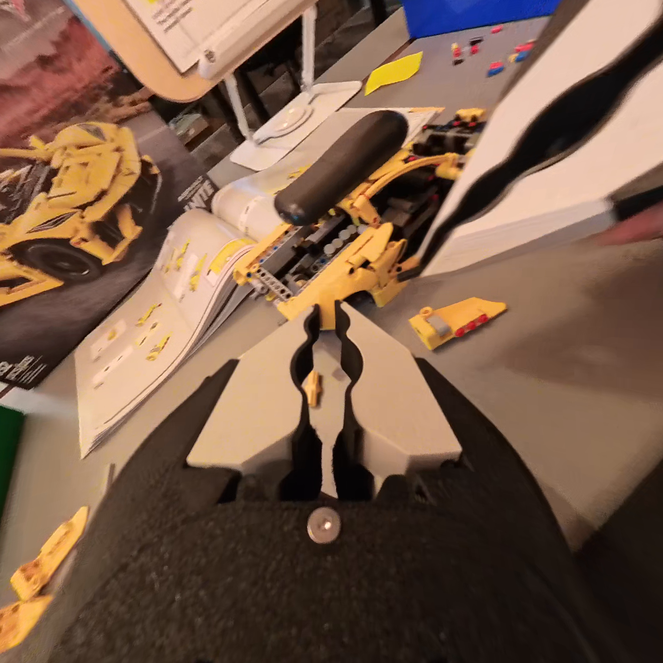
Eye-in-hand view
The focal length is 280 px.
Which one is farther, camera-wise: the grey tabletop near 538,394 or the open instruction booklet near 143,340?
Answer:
The open instruction booklet
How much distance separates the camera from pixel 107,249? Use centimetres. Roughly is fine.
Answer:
37 centimetres
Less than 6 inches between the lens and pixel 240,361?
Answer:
Yes
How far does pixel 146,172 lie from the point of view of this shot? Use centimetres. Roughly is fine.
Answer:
36 centimetres
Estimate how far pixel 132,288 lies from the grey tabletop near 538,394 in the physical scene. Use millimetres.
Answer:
486 millimetres
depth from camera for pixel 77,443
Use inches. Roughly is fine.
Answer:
11 inches
